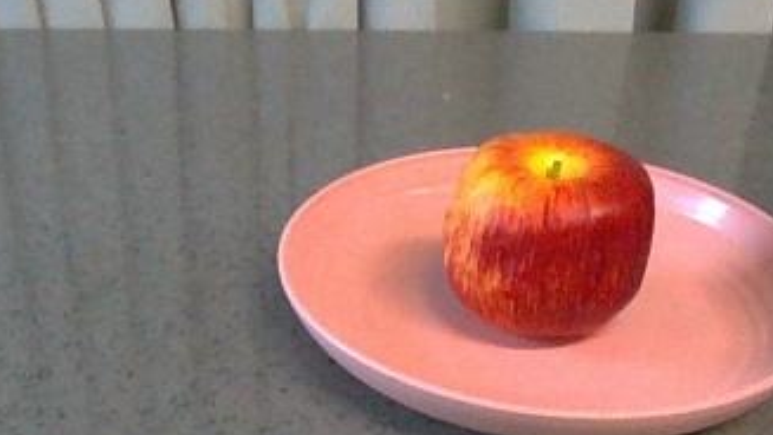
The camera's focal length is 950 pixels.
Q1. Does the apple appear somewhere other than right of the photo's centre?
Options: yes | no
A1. no

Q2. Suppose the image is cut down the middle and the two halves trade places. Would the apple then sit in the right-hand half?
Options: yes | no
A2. no

